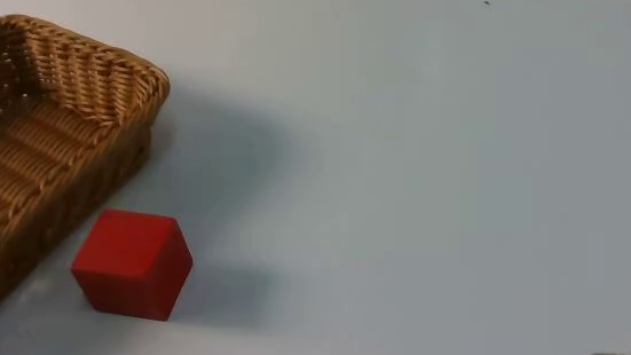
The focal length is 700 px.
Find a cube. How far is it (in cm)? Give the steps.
Position in the image: (133, 262)
Edges: (76, 256), (187, 271)
Size in the image = sqrt((187 - 76)**2 + (271 - 256)**2) = 112 px
Physical size ~ 7.0 cm
Depth = focal length * physical size / size in the image = 700 * 7.0 / 112 = 43.8 cm
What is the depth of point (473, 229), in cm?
48.9
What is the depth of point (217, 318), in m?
0.45
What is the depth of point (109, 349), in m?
0.44
